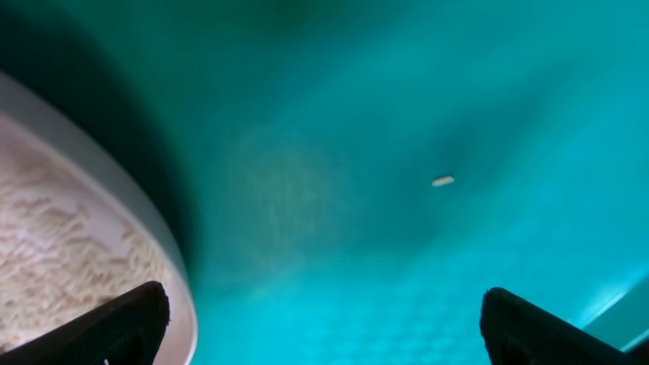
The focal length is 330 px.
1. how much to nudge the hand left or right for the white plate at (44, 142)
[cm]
6.4 left
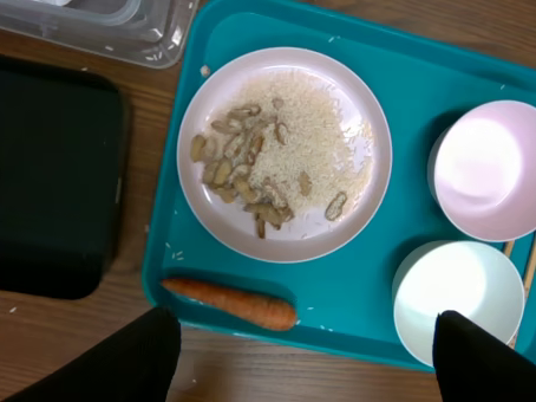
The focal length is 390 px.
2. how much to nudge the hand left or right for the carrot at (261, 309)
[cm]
4.3 left
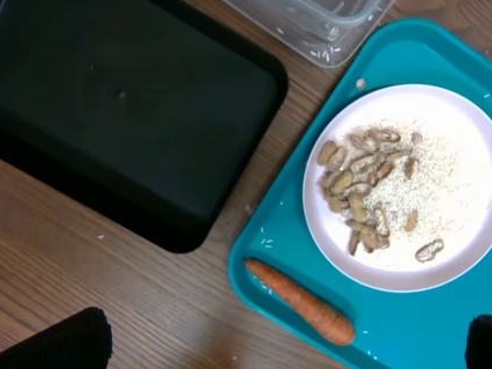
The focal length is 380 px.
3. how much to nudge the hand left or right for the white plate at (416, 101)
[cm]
11.1 right
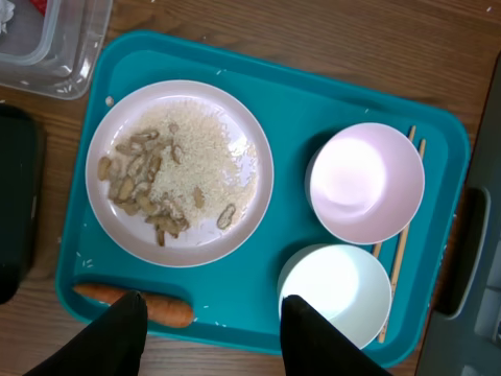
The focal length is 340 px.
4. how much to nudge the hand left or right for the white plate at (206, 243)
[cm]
1.0 left
